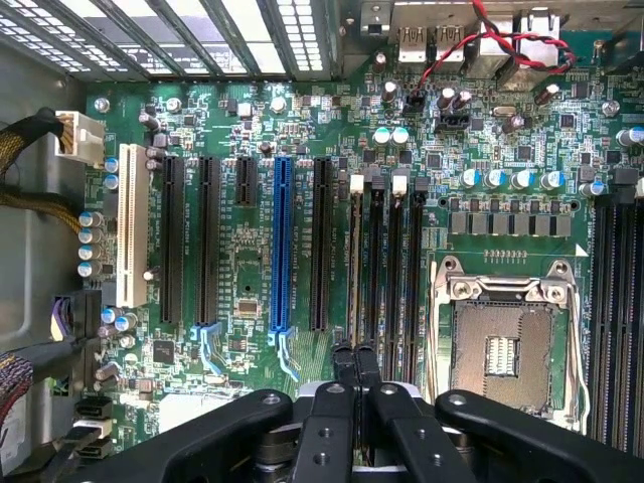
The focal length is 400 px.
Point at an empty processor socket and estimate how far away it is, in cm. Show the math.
Position in the image: (503, 347)
Endpoints: (455, 352), (549, 357)
Size in pixels = √((549 - 455)² + (357 - 352)²) = 94 px
True size ≈ 4.8 cm
Depth = focal length × true size / size in pixels = 400 × 4.8 / 94 = 20.4 cm
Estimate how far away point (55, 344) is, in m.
0.16
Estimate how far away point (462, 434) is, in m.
0.10
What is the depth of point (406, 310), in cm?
20.6
